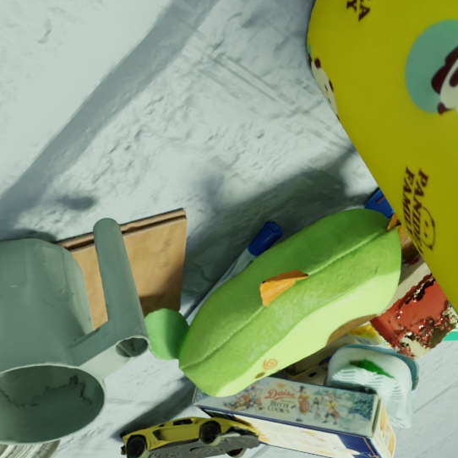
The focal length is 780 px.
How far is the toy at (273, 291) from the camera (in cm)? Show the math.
Opposite edges: (160, 358), (398, 228)
True span ≈ 20.8 cm
Span in the image = sqrt((398 - 160)^2 + (358 - 228)^2) = 271 px
Depth = focal length * true span / span in the image = 780 * 20.8 / 271 = 59.9 cm
